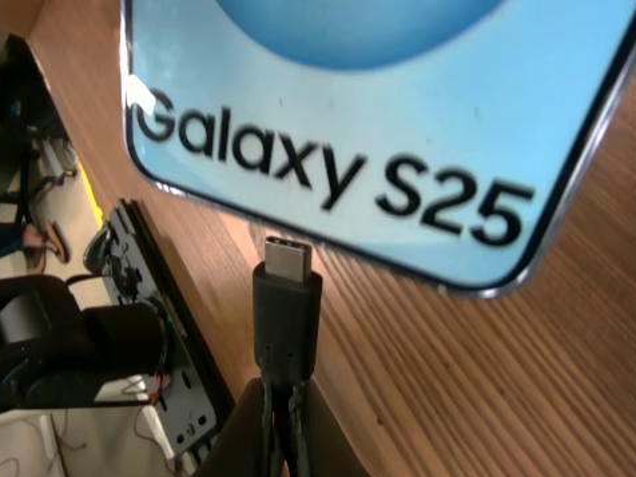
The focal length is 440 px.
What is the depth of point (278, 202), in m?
0.066
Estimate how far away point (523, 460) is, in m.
0.229
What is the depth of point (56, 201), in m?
2.178
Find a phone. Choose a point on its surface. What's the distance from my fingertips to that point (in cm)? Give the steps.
Where the fingertips would meet: pixel (282, 398), depth ≈ 9.5 cm
Phone: pixel (384, 124), depth ≈ 5.6 cm
Forward = object depth − fingertip depth = 5.6 − 9.5 = -3.9 cm
Right of the fingertips ≈ 1.3 cm
Down from the fingertips ≈ -5.0 cm
Total distance = √(forward² + right² + down²) = √((-3.9)² + 1.3² + (-5.0)²) = 6.5 cm
